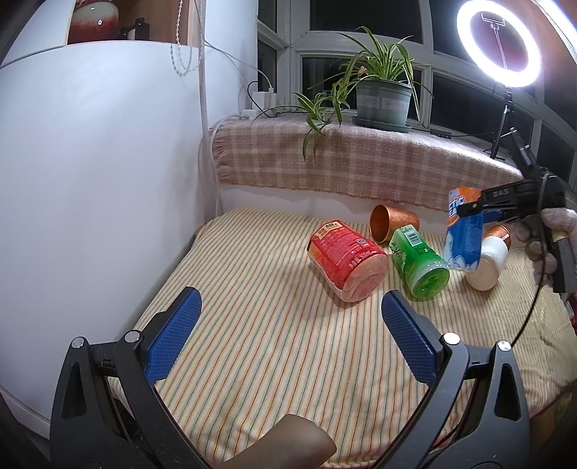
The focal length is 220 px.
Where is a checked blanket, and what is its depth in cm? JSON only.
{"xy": [361, 162], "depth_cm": 40.0}
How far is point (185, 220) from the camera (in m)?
0.445
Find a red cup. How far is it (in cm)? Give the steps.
Position in the image: (346, 260)
Opposite edges: (325, 280), (367, 238)
Apparent size = √((367 − 325)² + (280 − 238)²) = 59 px
Real size ≈ 7.7 cm
Distance = focal length × real size / apparent size = 220 × 7.7 / 59 = 28.7 cm
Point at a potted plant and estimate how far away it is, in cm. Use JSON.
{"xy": [382, 97], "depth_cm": 40.1}
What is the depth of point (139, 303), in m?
0.321
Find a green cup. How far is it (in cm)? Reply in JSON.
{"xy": [418, 260], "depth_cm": 27.7}
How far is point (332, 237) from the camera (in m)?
0.299
